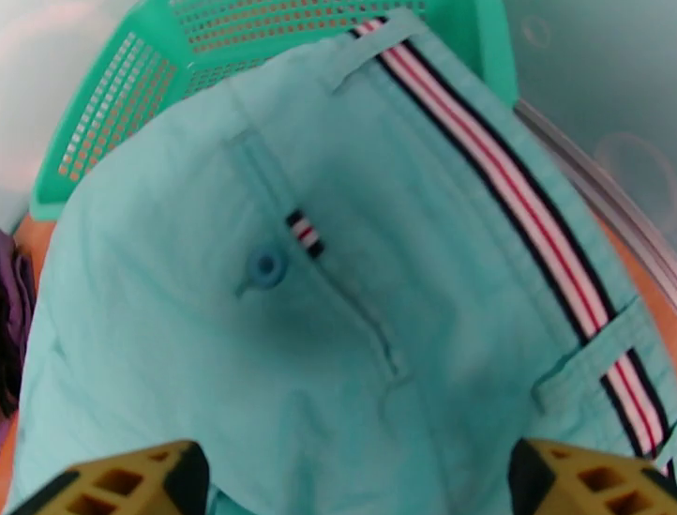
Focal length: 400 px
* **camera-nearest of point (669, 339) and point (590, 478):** Point (590, 478).
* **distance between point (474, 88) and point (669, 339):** 207 mm.
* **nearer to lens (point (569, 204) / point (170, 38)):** Point (569, 204).
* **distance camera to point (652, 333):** 99 mm.
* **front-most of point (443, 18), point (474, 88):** Point (474, 88).
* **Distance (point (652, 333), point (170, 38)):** 460 mm.
